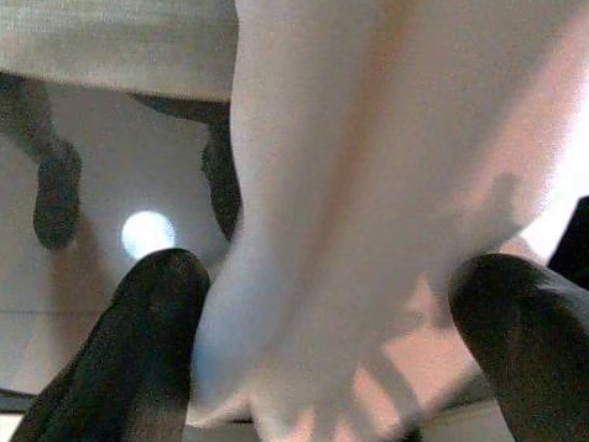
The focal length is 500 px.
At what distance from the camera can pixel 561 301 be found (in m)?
0.074

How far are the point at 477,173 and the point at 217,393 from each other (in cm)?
5.7

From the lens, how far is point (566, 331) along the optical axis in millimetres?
70

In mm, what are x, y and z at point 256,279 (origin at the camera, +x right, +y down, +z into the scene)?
(-6, 10, 82)

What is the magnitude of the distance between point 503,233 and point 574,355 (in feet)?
0.101

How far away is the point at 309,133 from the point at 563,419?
5.3 cm

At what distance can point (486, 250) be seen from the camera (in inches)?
3.75

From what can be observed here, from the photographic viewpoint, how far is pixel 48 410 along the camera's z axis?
6.0cm

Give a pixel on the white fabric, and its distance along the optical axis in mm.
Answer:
(392,202), 82 mm

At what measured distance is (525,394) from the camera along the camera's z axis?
7.7cm

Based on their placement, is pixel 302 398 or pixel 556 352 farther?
pixel 302 398

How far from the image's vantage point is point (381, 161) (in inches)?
3.00

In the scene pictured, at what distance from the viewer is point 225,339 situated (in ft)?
0.272

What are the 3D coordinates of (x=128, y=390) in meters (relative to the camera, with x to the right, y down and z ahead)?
(-0.021, 0.021, 0.062)

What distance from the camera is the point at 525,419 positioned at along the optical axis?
0.077 meters

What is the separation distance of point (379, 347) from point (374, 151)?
0.049 metres
